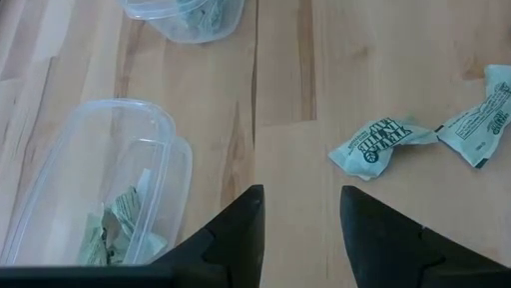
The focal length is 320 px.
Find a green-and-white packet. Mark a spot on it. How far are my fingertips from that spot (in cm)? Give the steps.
Where the fingertips would meet: at (304, 200), depth ≈ 11.0 cm
Green-and-white packet: at (363, 155), depth ≈ 18.1 cm
Forward = object depth - fingertip depth = 18.1 - 11.0 = 7.1 cm
Right of the fingertips ≈ 4.0 cm
Down from the fingertips ≈ -1.3 cm
Total distance = √(forward² + right² + down²) = √(7.1² + 4.0² + (-1.3)²) = 8.3 cm
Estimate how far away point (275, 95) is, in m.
0.226
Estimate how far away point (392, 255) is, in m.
0.069
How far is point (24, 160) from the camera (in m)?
0.291
